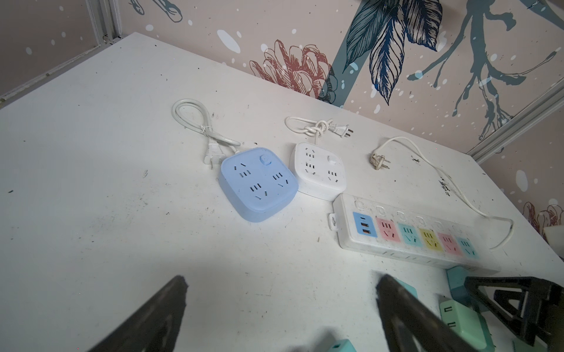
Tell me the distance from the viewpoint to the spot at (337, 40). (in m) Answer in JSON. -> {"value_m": 0.513}
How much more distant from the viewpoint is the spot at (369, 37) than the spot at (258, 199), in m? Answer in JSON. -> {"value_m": 0.255}
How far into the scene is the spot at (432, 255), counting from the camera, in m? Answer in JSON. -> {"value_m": 0.300}
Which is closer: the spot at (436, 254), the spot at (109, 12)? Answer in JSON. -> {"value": "spot at (436, 254)"}
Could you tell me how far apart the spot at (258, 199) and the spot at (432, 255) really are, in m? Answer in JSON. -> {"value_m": 0.276}
